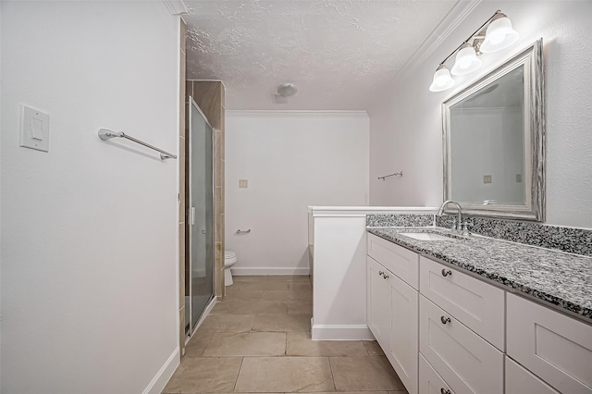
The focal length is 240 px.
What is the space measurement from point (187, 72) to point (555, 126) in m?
2.78

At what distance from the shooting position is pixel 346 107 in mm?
3367

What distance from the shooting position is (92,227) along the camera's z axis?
2.90 ft

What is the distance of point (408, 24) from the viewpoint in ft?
5.66

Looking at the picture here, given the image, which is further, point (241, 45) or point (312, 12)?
point (241, 45)

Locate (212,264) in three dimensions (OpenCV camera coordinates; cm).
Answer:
(-85, 69, 246)

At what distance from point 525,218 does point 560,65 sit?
0.69 m

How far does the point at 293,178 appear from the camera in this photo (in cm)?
353

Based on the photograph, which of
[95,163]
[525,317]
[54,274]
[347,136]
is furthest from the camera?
[347,136]

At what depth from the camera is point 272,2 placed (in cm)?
154

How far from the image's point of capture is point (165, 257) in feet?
4.66

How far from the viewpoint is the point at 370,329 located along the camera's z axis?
1785mm

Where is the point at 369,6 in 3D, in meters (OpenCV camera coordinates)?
(0.47, -1.23, 1.56)

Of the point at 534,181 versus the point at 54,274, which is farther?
the point at 534,181

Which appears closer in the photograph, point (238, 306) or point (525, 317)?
point (525, 317)

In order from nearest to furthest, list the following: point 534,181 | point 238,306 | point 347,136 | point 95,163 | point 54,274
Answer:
1. point 54,274
2. point 95,163
3. point 534,181
4. point 238,306
5. point 347,136

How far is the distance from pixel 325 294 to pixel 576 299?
1483 millimetres

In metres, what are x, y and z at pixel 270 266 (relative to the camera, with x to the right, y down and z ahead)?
(-0.37, 1.01, 3.50)

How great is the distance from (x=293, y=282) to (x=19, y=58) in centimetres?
300

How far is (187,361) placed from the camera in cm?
161

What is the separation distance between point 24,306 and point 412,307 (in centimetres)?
143

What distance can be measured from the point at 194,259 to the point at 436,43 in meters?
2.55

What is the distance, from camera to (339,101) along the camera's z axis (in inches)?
123
